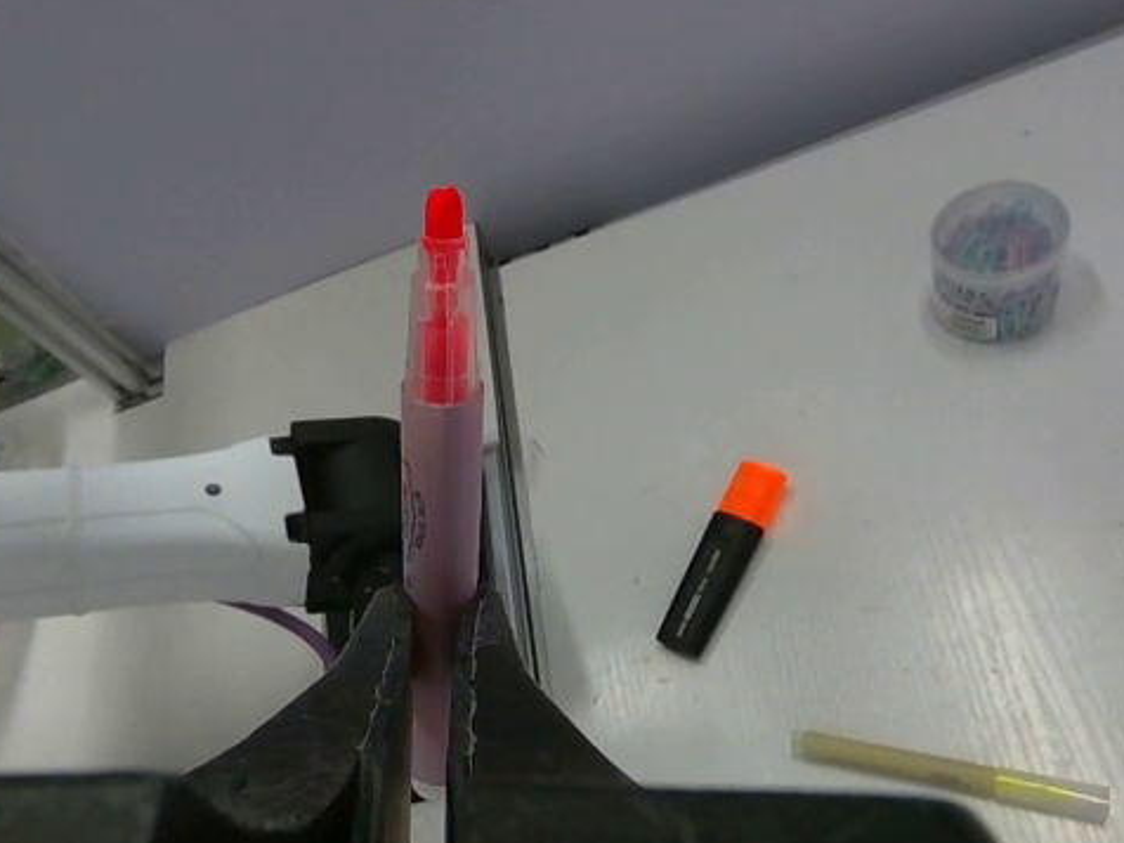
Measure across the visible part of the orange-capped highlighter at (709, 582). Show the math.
Physical size ≈ 10.5 cm
Edge pixels: (674, 651), (769, 466)
Size in the image = sqrt((769 - 674)^2 + (651 - 466)^2) = 208 px
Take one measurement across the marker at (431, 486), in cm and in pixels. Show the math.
Physical size ≈ 1.1 cm
Edge pixels: (402, 486), (480, 486)
Size in the image = 480 - 402 = 78 px
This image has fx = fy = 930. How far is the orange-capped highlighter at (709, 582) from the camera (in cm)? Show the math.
Depth = focal length * physical size / size in the image = 930 * 10.5 / 208 = 46.9 cm
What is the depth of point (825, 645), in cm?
43.4
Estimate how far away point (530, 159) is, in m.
0.621
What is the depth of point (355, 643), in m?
0.117
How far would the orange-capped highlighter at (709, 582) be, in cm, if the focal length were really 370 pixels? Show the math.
Depth = focal length * physical size / size in the image = 370 * 10.5 / 208 = 18.7 cm
